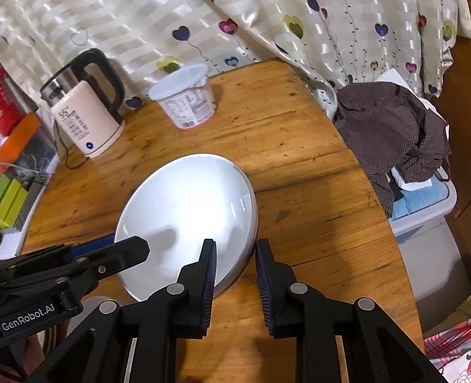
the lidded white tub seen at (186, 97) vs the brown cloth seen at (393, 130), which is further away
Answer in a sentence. Between the lidded white tub seen at (186, 97) and the brown cloth seen at (393, 130), the object deeper in the scene is the brown cloth.
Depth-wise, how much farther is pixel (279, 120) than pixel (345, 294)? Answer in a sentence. The additional distance from the camera to pixel (279, 120), beyond pixel (345, 294), is 166 mm.
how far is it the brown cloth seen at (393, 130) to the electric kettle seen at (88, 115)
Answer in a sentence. The distance of the brown cloth seen at (393, 130) from the electric kettle seen at (88, 115) is about 739 mm.
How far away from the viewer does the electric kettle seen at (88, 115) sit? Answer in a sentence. In camera coordinates, the electric kettle seen at (88, 115) has a depth of 412 mm.
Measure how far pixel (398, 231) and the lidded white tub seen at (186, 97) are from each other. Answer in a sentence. The estimated distance from the lidded white tub seen at (186, 97) to pixel (398, 231) is 594 mm.
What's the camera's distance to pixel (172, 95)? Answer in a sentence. The image puts pixel (172, 95) at a depth of 328 mm.
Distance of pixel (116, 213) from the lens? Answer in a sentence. Relative to the camera, pixel (116, 213) sits at a depth of 320 mm.
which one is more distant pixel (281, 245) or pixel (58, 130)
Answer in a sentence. Of pixel (281, 245) and pixel (58, 130), the more distant from the viewpoint is pixel (58, 130).
